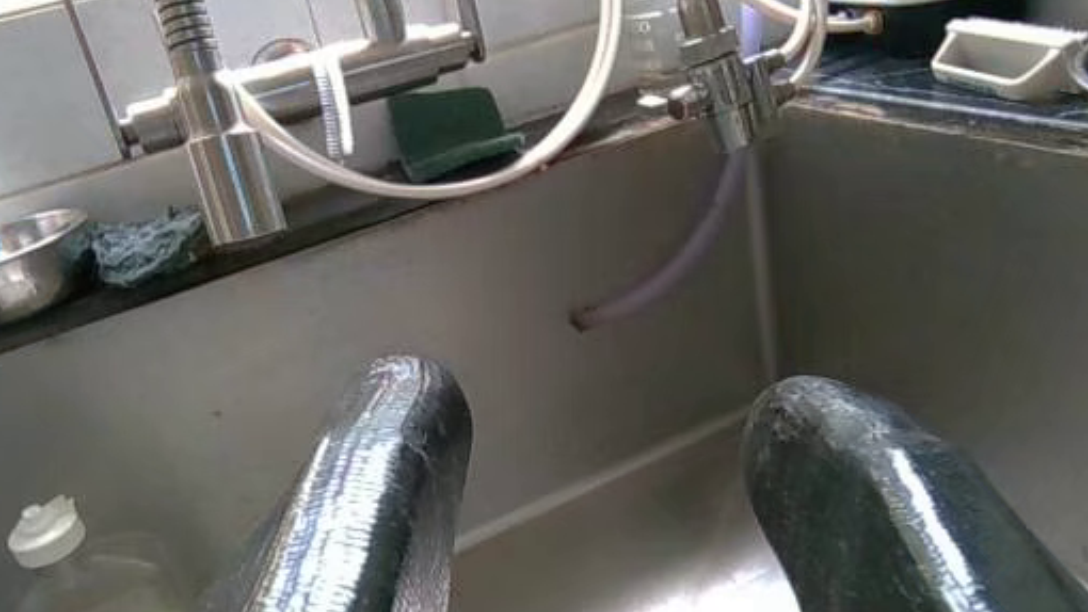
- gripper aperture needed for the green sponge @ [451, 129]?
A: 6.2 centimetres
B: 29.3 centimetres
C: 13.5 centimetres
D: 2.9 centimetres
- A: 6.2 centimetres
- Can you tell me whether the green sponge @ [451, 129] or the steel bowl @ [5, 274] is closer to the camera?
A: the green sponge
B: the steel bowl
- B: the steel bowl
